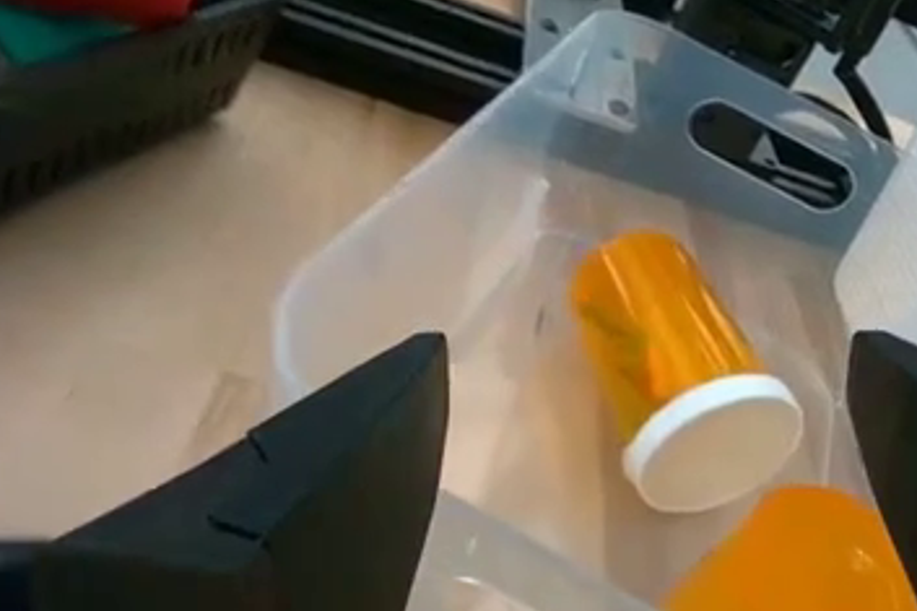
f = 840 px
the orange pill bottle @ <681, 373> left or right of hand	right
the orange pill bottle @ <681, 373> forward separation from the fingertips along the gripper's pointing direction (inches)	3.4
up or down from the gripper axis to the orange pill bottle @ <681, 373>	down
